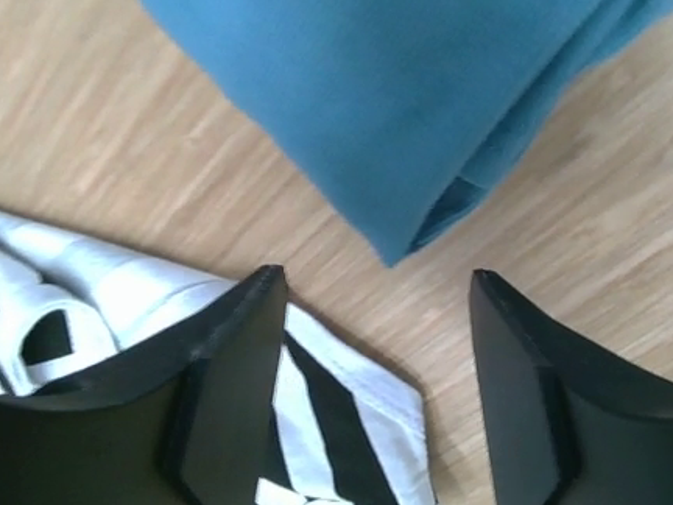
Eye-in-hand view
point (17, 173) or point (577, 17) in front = point (577, 17)
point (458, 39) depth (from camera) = 5.1 in
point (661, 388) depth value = 3.0 in
